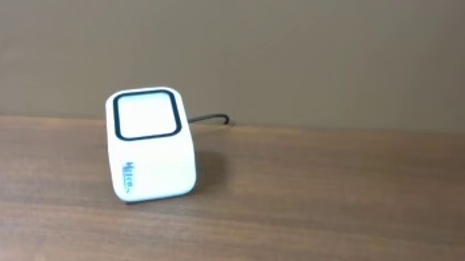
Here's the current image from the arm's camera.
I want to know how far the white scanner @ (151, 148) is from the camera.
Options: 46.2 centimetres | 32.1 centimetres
46.2 centimetres
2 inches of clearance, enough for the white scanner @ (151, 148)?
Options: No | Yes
No
